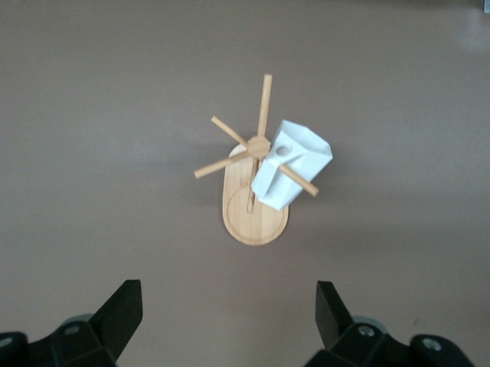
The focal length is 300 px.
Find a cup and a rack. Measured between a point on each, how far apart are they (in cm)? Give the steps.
Cup: at (298, 164), depth ≈ 36.6 cm
Rack: at (256, 220), depth ≈ 62.2 cm
Difference across the image ≈ 10.8 cm
Depth difference = 62.2 − 36.6 = 25.6 cm
Total distance = √(difference across the image² + depth difference²) = √(10.8² + 25.6²) = 27.8 cm
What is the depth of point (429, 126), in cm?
61.1
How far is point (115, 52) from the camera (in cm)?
61.5
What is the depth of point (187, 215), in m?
0.635
